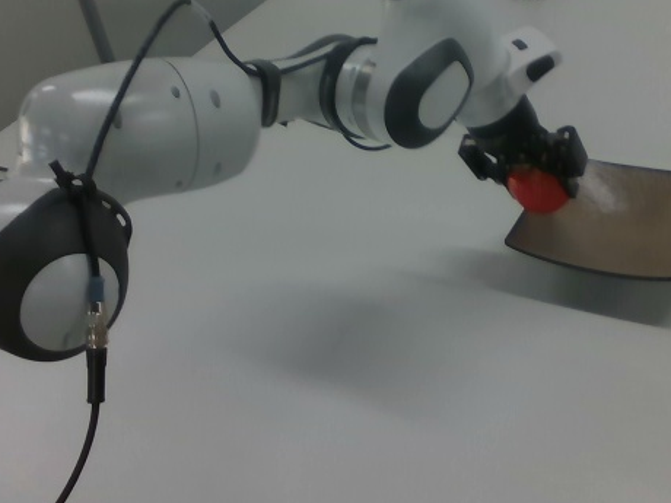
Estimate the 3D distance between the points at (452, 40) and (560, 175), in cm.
25.2
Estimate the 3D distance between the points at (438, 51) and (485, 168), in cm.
27.1
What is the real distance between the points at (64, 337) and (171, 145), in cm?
16.0
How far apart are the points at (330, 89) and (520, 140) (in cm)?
22.5
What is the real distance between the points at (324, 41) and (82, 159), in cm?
35.7
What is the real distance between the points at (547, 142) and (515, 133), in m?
0.051
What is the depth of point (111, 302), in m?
0.602
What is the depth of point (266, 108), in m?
0.854
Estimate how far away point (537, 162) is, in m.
0.995
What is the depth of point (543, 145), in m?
0.977
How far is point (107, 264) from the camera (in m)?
0.595
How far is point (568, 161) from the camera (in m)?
0.982
